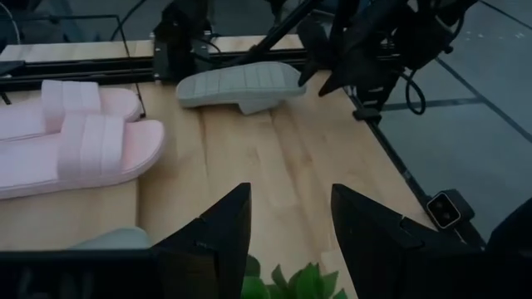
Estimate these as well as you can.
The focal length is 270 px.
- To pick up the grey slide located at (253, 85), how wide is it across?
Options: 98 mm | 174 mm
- 98 mm
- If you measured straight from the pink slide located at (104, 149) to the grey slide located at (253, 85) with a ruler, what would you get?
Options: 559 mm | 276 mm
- 276 mm
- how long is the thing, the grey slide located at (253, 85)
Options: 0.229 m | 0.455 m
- 0.229 m
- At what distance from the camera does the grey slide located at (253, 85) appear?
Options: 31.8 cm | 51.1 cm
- 51.1 cm
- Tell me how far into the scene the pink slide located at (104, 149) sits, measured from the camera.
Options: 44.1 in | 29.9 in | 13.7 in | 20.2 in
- 13.7 in
